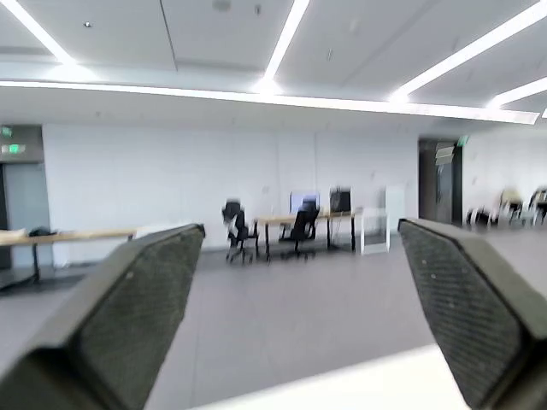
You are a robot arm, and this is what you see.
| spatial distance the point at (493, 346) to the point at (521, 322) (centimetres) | 1.0 |
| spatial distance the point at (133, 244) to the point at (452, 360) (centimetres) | 8.8 |
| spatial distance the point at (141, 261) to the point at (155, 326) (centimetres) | 1.8 |
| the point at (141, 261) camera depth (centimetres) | 6.2 |
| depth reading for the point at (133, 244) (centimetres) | 6.7 |
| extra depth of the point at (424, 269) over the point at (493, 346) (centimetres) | 2.5 |
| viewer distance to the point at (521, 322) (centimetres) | 4.7 |
